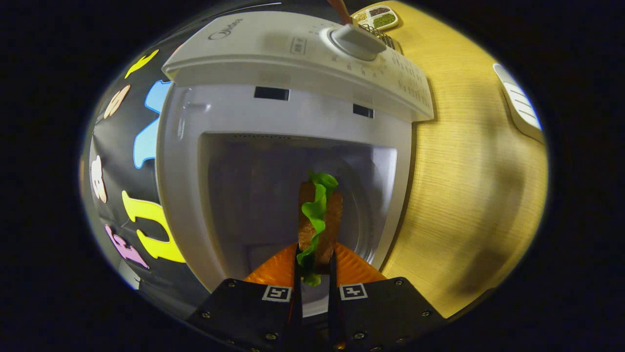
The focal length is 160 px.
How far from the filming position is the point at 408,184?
17.6 centimetres

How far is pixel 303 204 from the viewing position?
10.9 cm

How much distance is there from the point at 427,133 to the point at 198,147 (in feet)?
0.721

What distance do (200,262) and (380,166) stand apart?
0.201 meters

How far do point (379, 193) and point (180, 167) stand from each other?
18.3cm

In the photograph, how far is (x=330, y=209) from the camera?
0.111 m

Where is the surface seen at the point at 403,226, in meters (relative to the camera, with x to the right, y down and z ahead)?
(0.126, 0.075, 0.184)

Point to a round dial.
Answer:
(355,42)

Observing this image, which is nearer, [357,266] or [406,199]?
[357,266]

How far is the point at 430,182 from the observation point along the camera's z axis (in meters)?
0.147

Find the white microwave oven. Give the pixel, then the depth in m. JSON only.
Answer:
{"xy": [292, 63], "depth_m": 0.058}

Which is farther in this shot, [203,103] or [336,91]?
[336,91]

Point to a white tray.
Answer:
(519, 102)

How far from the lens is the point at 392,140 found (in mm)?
132

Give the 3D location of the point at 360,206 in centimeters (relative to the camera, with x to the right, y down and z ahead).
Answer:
(5.7, 3.8, 18.2)

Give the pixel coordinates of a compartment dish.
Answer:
[378,17]

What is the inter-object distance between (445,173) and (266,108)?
0.185m

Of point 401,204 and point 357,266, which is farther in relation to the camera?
point 401,204

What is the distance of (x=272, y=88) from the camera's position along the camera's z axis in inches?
3.14

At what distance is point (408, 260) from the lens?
0.166 meters

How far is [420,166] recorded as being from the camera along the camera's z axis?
0.524 ft
